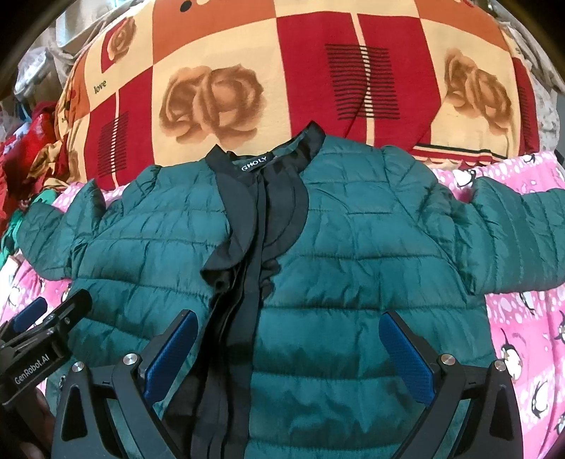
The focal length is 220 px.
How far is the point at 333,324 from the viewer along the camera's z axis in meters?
0.141

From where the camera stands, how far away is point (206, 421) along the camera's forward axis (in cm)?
10.0

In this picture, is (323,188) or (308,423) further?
(323,188)

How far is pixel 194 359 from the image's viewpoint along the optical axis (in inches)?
5.08

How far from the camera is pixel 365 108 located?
26.2 centimetres

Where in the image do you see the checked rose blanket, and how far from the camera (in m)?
(247, 71), 0.256 m

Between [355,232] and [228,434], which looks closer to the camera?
[228,434]

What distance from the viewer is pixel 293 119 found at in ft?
0.934

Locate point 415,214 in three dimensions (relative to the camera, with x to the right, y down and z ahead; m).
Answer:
(0.135, -0.038, 0.195)

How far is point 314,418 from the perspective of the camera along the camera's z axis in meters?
0.100

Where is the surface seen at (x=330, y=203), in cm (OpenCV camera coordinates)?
(4.7, -4.9, 21.9)

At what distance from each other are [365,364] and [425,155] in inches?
12.71

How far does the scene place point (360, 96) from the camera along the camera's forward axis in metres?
0.255

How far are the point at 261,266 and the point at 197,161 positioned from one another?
23.0 cm

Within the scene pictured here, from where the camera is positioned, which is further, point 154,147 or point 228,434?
point 154,147

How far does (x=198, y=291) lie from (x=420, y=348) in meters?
0.157

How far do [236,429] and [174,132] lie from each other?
0.419 meters

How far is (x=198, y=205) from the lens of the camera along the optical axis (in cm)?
23.1
